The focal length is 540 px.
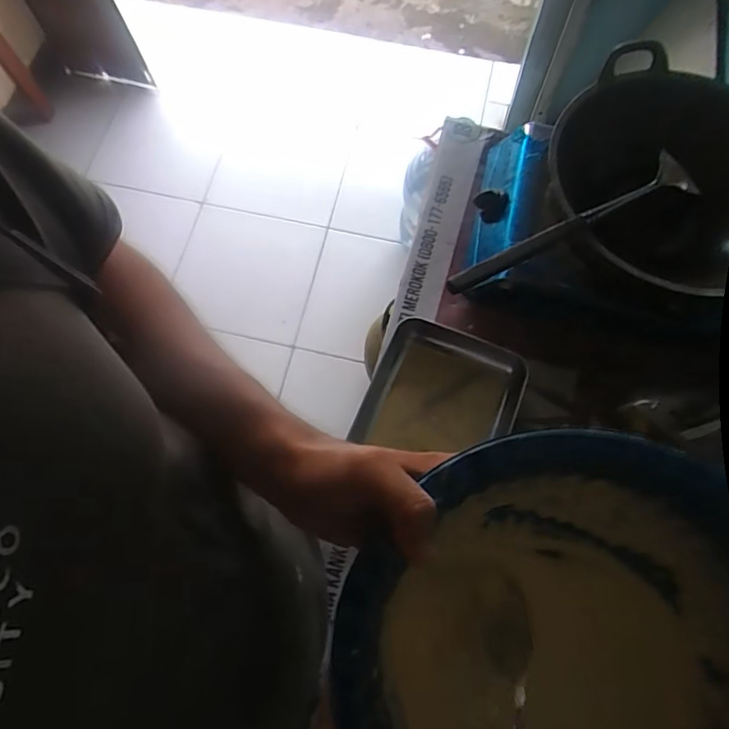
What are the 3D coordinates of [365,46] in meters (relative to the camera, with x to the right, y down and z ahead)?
(0.005, -1.232, 2.109)

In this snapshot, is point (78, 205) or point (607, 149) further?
point (607, 149)

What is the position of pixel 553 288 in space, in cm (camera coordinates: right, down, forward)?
(26.2, -10.5, 75.5)

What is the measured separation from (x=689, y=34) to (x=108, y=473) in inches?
55.81

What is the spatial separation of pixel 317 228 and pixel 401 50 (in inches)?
34.96

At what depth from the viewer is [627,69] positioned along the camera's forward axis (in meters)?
0.740

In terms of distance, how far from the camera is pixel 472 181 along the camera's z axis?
90.0cm

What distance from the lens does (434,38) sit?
215.8 cm

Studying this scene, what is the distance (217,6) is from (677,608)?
2.557 metres

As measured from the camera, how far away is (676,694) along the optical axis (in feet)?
0.994

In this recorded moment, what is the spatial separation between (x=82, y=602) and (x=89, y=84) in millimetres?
2291

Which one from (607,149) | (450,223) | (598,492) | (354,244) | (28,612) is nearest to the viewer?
(28,612)

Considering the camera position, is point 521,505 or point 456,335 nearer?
point 521,505

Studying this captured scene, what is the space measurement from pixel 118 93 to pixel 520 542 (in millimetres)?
2275

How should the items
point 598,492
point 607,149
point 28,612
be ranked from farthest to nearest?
point 607,149, point 598,492, point 28,612

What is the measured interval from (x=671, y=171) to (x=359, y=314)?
3.616ft

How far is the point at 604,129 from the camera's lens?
76.1 cm

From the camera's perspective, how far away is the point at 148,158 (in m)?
1.823

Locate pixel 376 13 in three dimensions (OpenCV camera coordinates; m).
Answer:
(0.047, -1.395, 2.166)

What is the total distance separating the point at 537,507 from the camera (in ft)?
1.078

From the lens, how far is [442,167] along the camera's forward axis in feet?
3.007

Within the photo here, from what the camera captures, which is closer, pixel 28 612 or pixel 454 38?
pixel 28 612

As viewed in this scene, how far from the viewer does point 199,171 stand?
1.812 metres
